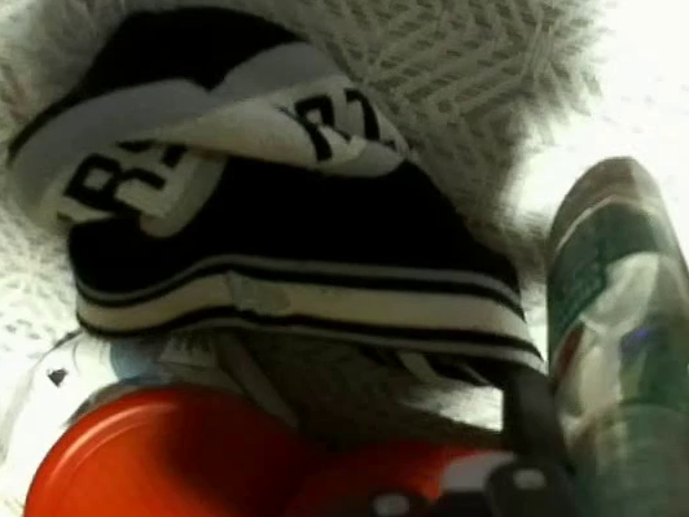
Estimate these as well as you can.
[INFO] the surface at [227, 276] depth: 399 mm
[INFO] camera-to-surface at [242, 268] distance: 396 mm
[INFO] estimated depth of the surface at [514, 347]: 392 mm
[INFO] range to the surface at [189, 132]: 328 mm
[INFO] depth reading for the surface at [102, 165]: 334 mm
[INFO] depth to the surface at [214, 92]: 338 mm
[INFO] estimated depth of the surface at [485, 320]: 383 mm
